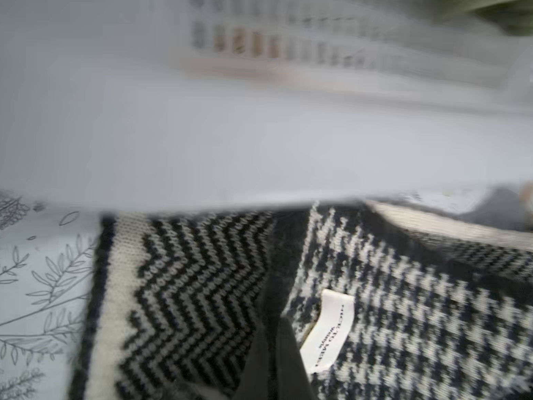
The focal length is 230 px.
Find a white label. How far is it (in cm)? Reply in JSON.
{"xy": [327, 334], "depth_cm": 14.5}
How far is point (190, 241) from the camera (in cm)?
13.3
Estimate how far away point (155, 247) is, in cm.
12.9
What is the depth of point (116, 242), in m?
0.123
